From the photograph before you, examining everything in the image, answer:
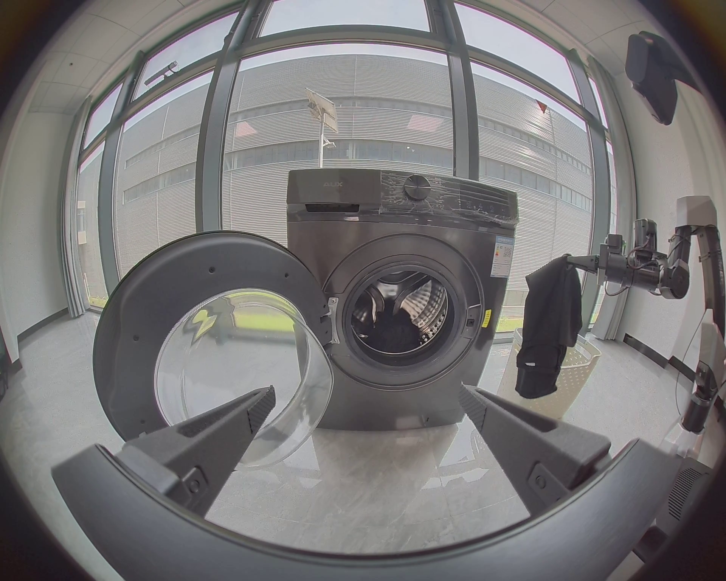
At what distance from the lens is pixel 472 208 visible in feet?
1.33

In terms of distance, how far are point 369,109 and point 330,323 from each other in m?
1.21

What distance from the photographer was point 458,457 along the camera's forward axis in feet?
1.66

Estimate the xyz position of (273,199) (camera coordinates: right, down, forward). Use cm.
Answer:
(-52.1, -52.6, 101.8)

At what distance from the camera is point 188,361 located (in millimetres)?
197

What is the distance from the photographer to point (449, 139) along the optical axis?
0.93 metres

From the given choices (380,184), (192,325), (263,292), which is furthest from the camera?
(380,184)

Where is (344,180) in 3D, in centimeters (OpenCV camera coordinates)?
(-4.2, -24.1, 39.7)

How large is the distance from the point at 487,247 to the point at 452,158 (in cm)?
87.6

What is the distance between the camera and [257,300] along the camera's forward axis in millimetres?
288

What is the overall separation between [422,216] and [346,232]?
0.18 m

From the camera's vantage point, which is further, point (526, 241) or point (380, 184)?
point (526, 241)

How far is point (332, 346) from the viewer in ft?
1.72

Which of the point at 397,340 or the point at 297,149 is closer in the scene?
the point at 397,340

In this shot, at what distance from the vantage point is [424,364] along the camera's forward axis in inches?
21.40

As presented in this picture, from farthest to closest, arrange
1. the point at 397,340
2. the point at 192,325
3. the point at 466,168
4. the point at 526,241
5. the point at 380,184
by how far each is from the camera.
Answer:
the point at 526,241
the point at 466,168
the point at 397,340
the point at 380,184
the point at 192,325

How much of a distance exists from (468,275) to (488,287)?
74mm

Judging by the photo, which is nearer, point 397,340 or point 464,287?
point 464,287

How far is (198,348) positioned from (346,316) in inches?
13.22

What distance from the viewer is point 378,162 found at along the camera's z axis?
973 millimetres

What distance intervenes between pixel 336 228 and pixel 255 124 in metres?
1.16

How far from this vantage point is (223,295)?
0.24 m

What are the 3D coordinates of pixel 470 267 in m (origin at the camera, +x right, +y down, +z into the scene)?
(0.273, -0.056, 0.458)
